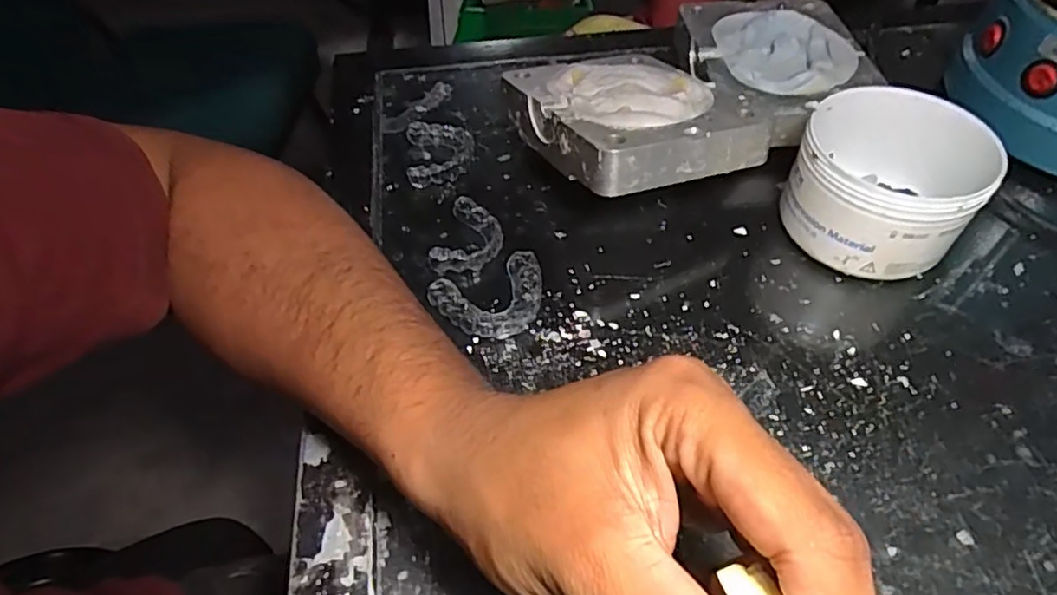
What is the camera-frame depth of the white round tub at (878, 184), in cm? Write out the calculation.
Edges: (782, 186), (1000, 185)
Real span parallel to the image plane ≈ 11.8 cm
Span in the image = √((1000 − 782)² + (186 − 185)²) = 218 px
Focal length ≈ 630 px
Distance from the camera = focal length × real span / span in the image = 630 × 11.8 / 218 = 34.1 cm
